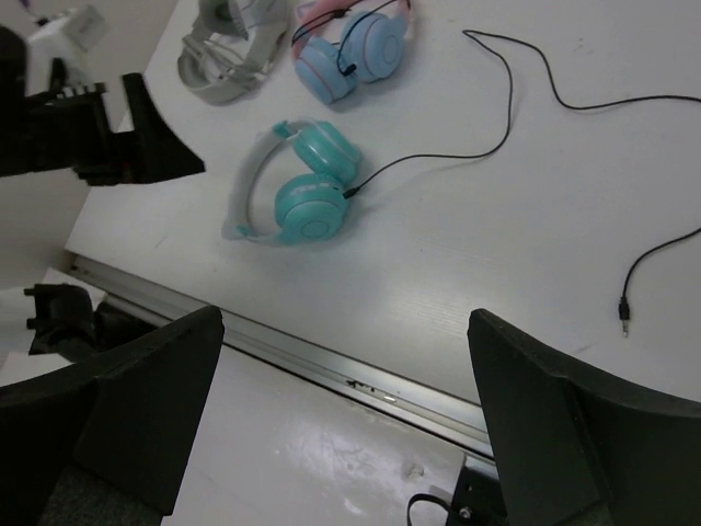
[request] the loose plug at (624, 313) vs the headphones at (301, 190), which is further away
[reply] headphones
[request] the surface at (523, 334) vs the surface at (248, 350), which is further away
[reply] surface at (248, 350)
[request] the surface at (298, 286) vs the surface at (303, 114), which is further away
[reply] surface at (303, 114)
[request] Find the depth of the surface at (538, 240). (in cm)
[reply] 43
